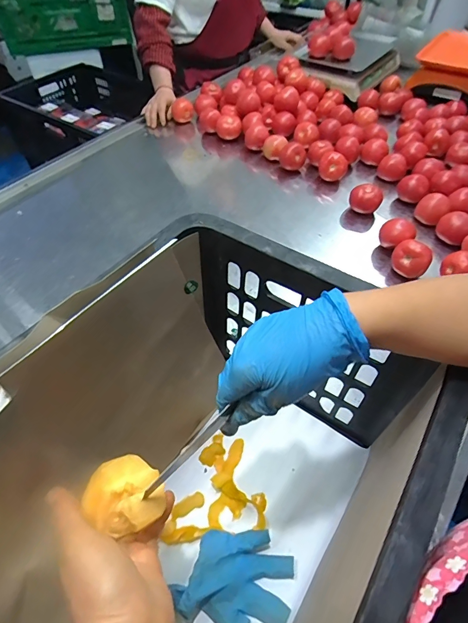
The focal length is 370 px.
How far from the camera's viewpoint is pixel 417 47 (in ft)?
4.155

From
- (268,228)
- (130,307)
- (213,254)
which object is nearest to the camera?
(130,307)

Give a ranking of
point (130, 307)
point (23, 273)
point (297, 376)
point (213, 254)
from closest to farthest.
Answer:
point (297, 376)
point (130, 307)
point (213, 254)
point (23, 273)

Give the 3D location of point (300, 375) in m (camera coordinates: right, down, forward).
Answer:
(0.048, 0.046, 0.268)

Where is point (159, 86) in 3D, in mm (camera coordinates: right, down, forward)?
(-226, -684, 1125)

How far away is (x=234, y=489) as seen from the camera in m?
0.472

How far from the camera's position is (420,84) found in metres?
1.098

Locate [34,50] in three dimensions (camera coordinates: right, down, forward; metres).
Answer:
(-0.921, -1.205, 1.703)

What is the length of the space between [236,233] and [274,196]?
50.5cm

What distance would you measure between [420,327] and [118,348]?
0.895 feet

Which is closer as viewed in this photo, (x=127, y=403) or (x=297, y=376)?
(x=297, y=376)

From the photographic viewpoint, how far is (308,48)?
3.627ft

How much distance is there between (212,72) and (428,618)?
1.442 meters

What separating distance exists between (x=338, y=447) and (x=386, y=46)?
1321 millimetres

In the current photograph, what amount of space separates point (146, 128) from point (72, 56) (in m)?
1.095

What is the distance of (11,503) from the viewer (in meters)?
0.279

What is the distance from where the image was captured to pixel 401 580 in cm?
21.2

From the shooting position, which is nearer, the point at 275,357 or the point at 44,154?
the point at 275,357

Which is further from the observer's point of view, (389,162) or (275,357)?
(389,162)

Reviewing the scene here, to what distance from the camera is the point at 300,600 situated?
39.4cm

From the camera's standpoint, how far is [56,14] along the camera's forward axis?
5.314 ft

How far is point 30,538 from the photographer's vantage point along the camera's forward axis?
0.957 feet

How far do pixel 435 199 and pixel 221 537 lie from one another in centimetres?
73.2
